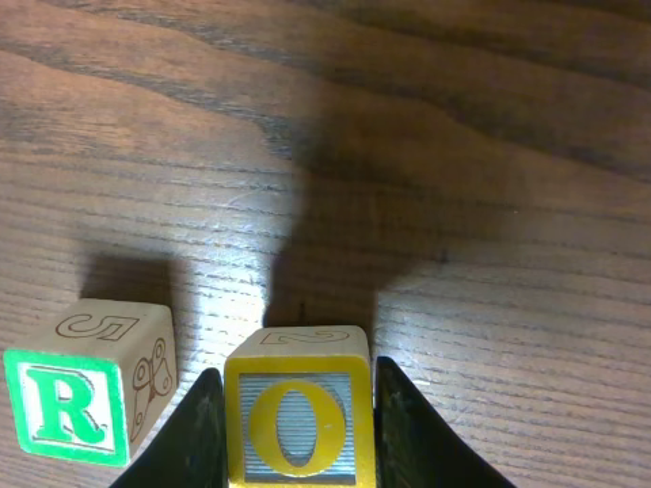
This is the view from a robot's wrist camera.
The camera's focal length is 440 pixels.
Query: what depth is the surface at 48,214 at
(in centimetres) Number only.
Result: 11.8
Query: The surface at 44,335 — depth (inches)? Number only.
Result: 4.0
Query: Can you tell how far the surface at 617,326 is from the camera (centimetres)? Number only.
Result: 11.4
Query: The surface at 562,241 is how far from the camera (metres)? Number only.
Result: 0.110
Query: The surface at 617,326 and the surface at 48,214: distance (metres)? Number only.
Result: 0.153
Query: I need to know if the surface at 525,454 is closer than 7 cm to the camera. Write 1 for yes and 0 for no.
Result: 0
